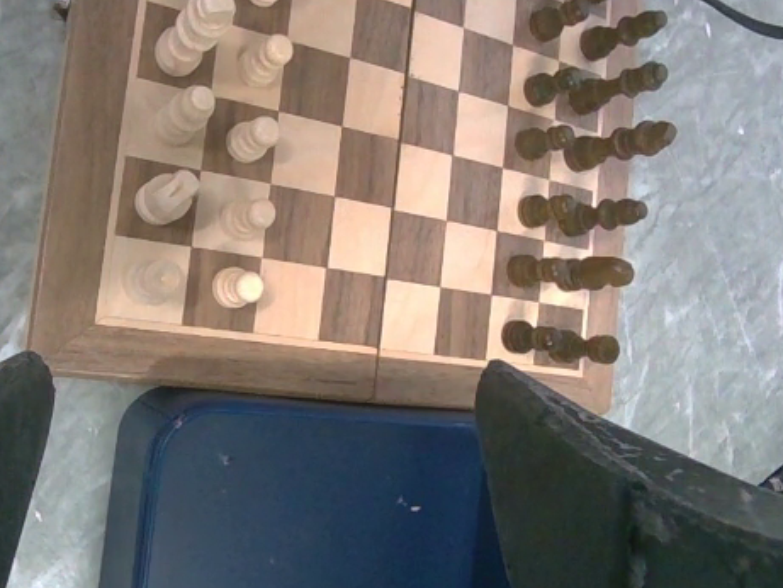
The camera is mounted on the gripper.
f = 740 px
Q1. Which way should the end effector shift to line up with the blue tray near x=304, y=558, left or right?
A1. Right.

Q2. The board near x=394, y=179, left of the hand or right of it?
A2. Right.

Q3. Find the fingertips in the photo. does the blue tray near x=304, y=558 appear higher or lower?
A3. Lower.

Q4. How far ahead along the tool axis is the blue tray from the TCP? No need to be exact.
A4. 31 millimetres.

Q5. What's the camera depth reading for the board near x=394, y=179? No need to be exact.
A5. 327 millimetres.

